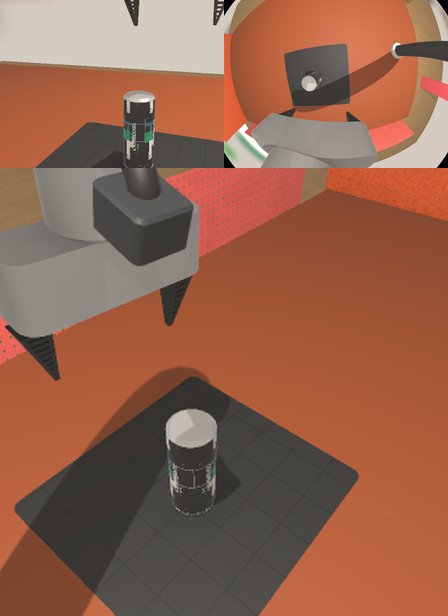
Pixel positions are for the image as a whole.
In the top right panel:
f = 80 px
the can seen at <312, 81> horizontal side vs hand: left
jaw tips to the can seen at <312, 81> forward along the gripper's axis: 0.113 meters
